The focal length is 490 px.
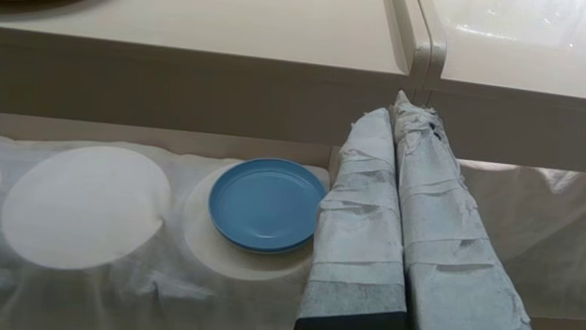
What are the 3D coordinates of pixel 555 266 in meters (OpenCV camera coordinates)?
(0.446, 0.174, 0.795)

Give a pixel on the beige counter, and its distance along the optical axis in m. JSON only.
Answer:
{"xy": [259, 16], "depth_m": 0.478}

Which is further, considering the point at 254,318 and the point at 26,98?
the point at 254,318

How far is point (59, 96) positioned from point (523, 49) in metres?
0.464

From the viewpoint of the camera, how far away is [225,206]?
2.744 ft

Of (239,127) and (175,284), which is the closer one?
(239,127)

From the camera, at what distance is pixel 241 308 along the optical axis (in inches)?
30.27

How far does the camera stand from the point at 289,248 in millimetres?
768

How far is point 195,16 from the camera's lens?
46.6cm

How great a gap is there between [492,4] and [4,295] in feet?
2.552

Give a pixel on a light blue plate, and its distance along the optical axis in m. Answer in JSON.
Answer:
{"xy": [267, 204], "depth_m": 0.847}

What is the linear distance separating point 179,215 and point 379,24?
48.6cm

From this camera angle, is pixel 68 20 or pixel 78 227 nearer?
pixel 68 20

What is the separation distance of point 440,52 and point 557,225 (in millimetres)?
473

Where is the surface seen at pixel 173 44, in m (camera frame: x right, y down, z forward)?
(-0.100, -0.102, 0.429)

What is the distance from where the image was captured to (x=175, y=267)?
0.783m

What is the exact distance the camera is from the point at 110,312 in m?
0.771

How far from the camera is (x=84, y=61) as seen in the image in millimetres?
443

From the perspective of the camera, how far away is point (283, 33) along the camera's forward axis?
46.0cm
